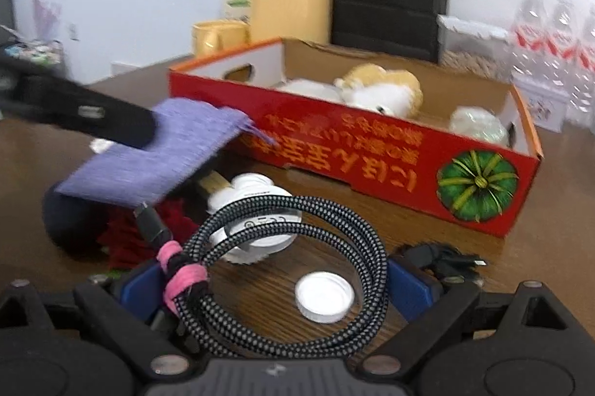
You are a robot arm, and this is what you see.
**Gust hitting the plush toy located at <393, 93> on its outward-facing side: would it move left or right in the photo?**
left

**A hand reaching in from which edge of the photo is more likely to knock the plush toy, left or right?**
right

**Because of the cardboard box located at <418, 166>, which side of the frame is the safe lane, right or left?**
left

